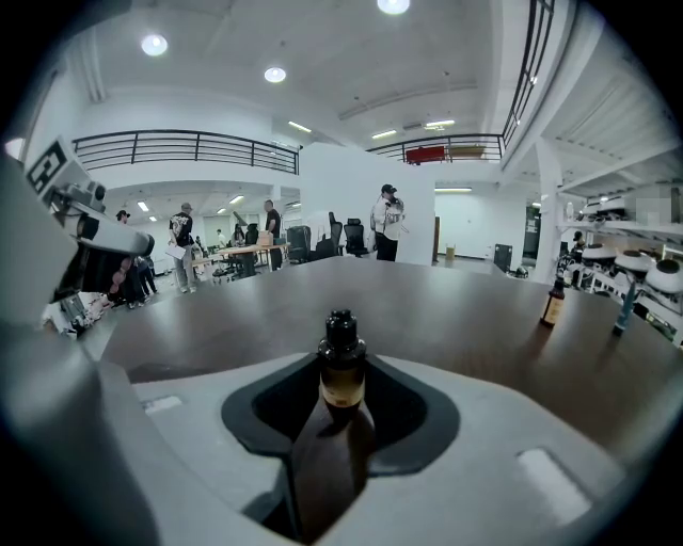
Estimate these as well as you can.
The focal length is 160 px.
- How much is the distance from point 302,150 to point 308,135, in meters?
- Estimated: 2.766 meters.
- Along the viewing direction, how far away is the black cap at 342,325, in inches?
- Approximately 3.6 inches.
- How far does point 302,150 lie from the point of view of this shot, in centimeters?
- Looks like 416.2 centimeters.
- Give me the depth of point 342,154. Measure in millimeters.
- Maybe 3506 millimeters.
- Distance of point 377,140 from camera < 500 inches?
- yes
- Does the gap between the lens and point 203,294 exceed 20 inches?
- no
